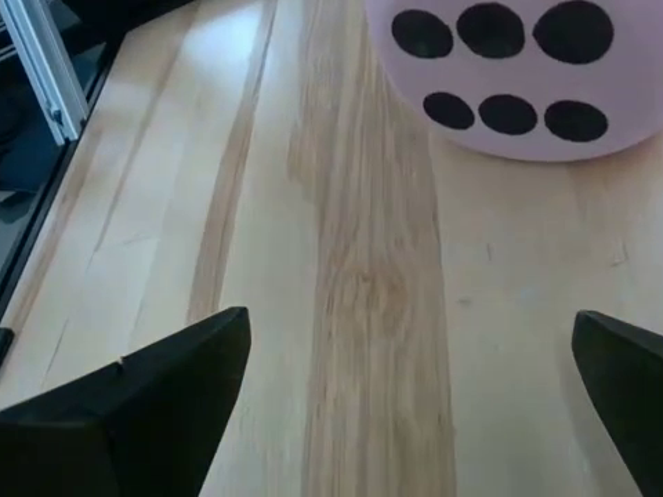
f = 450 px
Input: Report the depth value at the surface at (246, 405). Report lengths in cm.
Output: approximately 15.3 cm
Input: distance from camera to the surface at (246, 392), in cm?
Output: approximately 15.5 cm
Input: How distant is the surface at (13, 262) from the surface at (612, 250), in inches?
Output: approximately 11.7 in
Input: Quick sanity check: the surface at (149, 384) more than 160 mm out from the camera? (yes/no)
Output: no
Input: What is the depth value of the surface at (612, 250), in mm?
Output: approximately 119 mm
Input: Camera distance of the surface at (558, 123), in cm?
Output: approximately 12.2 cm
